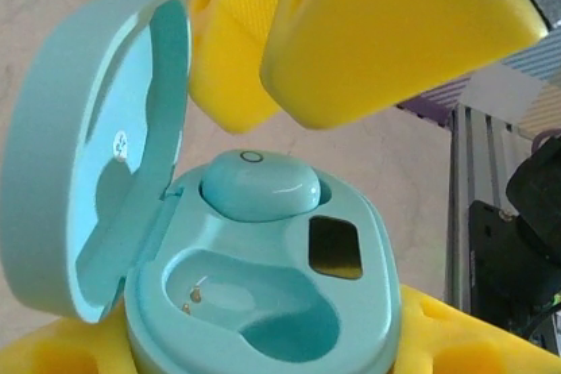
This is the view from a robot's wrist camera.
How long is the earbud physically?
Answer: 2.1 cm
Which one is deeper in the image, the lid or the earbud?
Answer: The earbud
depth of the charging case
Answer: 7.4 cm
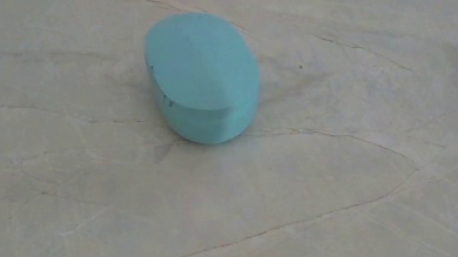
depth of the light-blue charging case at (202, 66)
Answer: 17.8 cm
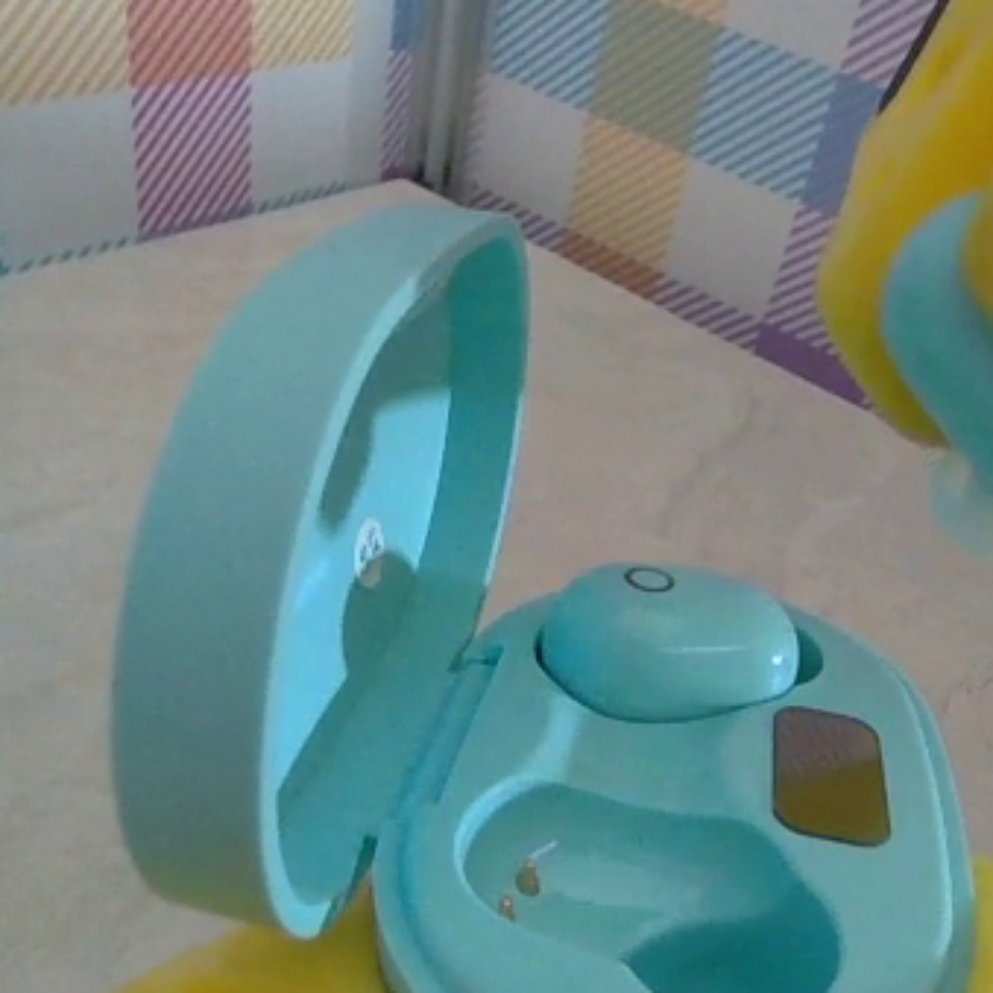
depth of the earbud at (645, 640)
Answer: 9.0 cm
